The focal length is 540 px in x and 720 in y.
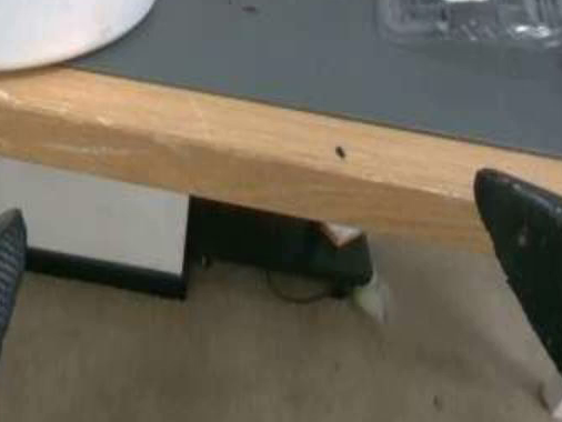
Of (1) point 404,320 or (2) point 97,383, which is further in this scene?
(1) point 404,320

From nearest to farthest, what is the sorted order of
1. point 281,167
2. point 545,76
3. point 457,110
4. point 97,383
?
point 281,167 → point 457,110 → point 545,76 → point 97,383

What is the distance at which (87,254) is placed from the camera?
1131mm

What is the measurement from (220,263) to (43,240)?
40.3 cm

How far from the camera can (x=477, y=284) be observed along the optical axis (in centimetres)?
144.9

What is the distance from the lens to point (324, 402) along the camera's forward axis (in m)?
1.112

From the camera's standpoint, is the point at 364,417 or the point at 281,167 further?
the point at 364,417

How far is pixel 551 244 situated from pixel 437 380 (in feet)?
3.859

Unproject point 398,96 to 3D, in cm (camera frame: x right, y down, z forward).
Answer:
(5.7, -4.4, 28.1)

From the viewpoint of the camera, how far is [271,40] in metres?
0.293

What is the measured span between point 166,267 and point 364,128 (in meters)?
0.946

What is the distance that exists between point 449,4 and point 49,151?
255mm

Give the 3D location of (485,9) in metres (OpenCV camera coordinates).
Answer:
(0.125, -0.094, 0.350)

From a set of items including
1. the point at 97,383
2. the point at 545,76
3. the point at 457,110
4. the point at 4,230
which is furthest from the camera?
the point at 97,383

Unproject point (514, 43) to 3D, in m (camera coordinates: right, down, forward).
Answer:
(0.141, -0.077, 0.349)

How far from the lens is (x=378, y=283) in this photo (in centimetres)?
131.7

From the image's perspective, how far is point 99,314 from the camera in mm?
1102

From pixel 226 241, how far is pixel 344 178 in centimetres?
102.5

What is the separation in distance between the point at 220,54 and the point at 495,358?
1.188 meters

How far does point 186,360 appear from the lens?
1091mm

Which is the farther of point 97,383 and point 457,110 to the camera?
point 97,383

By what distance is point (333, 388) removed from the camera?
44.86 inches

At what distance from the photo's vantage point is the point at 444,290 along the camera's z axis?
1.406 meters
